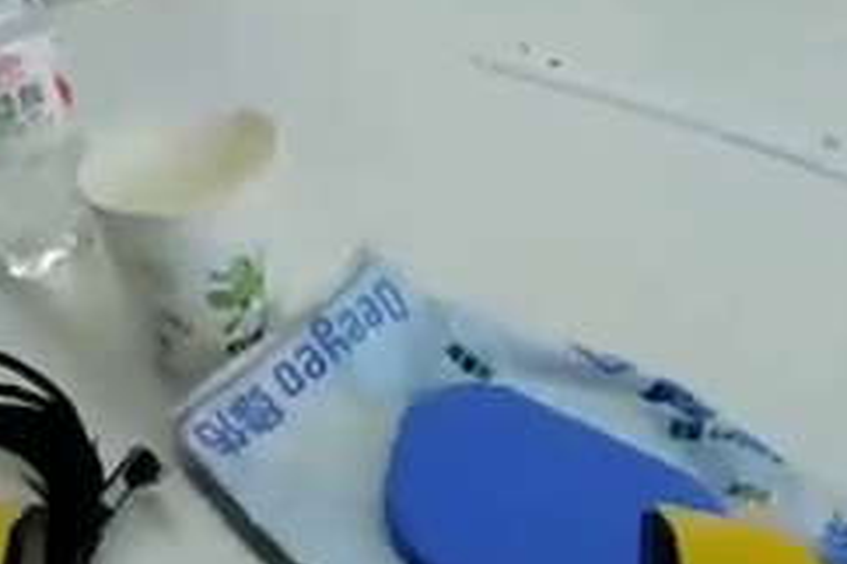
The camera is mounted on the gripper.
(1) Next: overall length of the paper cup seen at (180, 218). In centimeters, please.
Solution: 8.9 cm
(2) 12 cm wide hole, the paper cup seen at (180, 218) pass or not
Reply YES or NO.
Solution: YES
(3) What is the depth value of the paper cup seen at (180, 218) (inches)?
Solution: 8.4 in
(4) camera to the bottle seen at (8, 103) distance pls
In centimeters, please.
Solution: 27.7 cm
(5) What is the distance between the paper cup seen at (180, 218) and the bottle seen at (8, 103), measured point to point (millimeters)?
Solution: 117 mm
